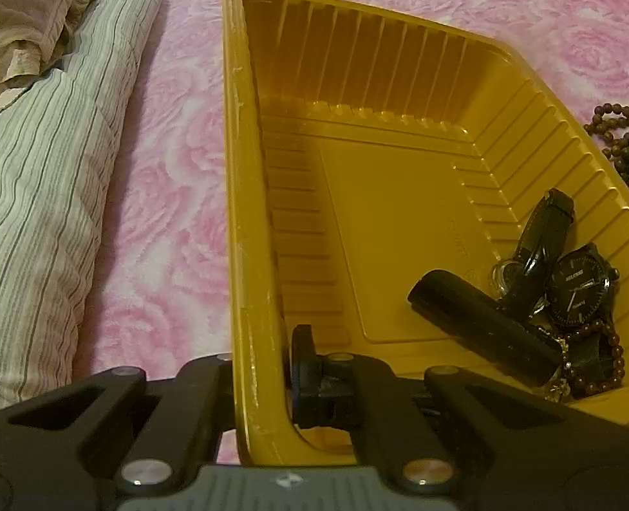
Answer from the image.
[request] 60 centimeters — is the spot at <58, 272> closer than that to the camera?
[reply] yes
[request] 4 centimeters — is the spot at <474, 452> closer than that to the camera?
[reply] no
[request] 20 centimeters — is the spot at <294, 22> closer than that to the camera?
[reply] no
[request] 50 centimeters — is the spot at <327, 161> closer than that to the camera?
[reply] yes
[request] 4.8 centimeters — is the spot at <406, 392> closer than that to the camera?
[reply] no
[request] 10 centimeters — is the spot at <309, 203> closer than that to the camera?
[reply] no
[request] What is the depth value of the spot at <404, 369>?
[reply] 19.4 centimeters
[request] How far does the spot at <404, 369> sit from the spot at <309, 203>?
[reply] 9.6 centimeters
